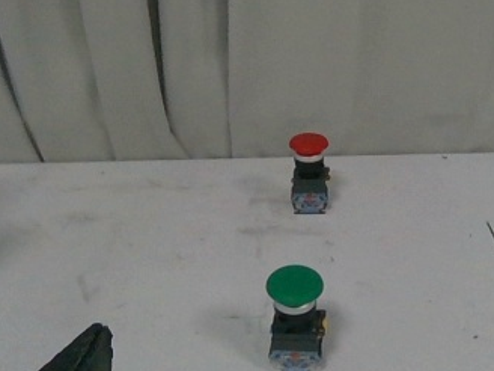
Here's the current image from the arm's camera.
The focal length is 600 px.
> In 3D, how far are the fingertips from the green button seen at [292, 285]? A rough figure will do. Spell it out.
thirty centimetres
